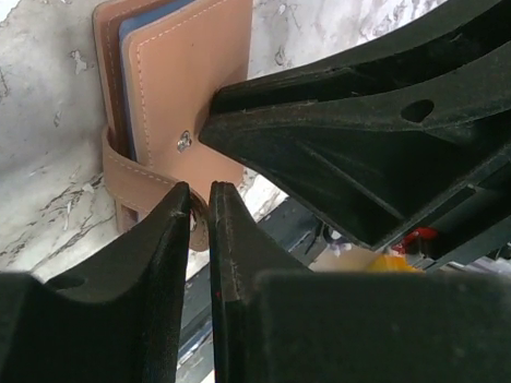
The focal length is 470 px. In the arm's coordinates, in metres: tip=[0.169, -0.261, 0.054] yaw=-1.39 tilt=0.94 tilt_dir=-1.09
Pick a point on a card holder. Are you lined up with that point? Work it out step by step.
Card holder: at (179, 58)
Spot straight below the gripper: (140, 159)
Offset right in the image ≈ 0.021 m
Offset up in the image ≈ 0.030 m
Image right, in the arm's axes = (cos(yaw), sin(yaw)) = (cos(-1.39), sin(-1.39)) = (0.180, -0.984)
Image up, in the arm's axes = (-sin(yaw), cos(yaw)) = (0.984, 0.180)
Move = offset right × image right + offset up × image up = 0.021 × (0.180, -0.984) + 0.030 × (0.984, 0.180) = (0.033, -0.015) m
Target = tip + move = (0.169, -0.261) + (0.033, -0.015) = (0.202, -0.276) m
Distance to move = √(0.033² + (-0.015)²) = 0.036 m
Lined up (within 0.02 m)? 0.036 ≥ 0.02, so no
